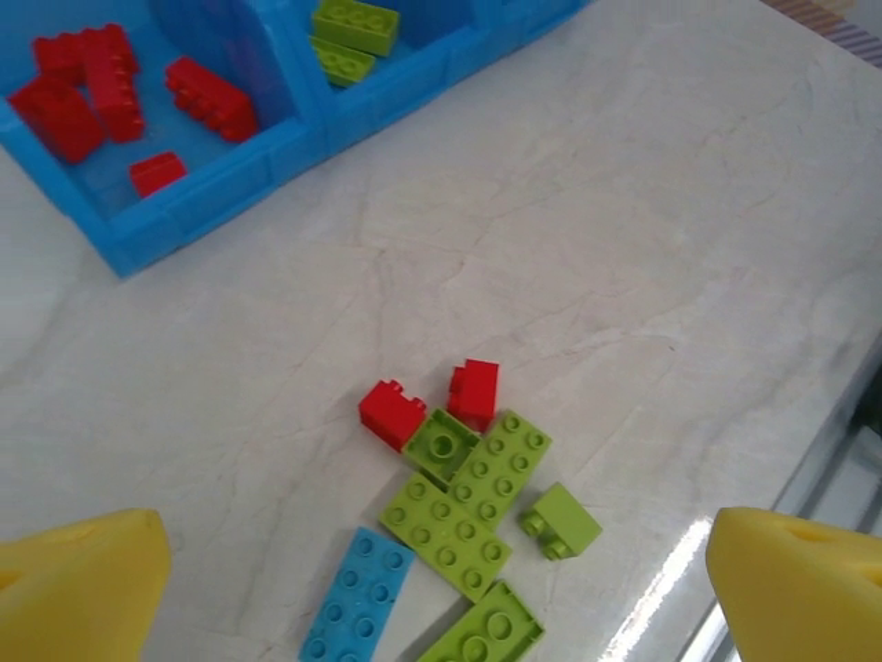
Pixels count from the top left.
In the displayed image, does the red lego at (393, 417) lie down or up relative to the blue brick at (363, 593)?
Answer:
Up.
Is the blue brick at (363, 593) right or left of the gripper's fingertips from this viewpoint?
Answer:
Left.
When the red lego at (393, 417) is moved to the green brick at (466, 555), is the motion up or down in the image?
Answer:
Down.
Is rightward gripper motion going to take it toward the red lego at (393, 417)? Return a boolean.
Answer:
False
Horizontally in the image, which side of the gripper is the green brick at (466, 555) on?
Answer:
Right.
